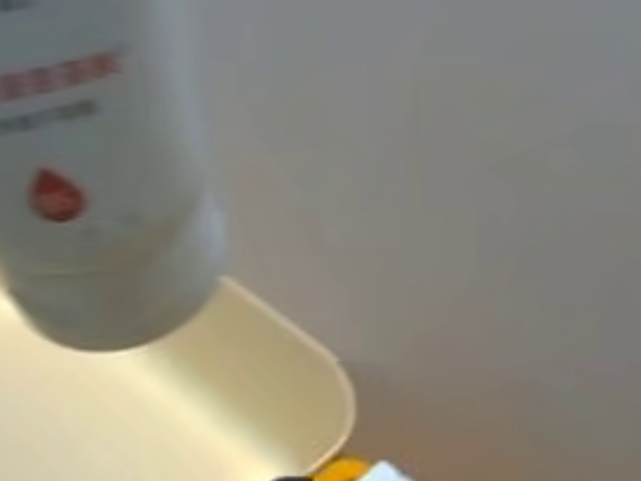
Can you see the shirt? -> No
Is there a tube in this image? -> Yes
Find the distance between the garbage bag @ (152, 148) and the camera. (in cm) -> Not in the image
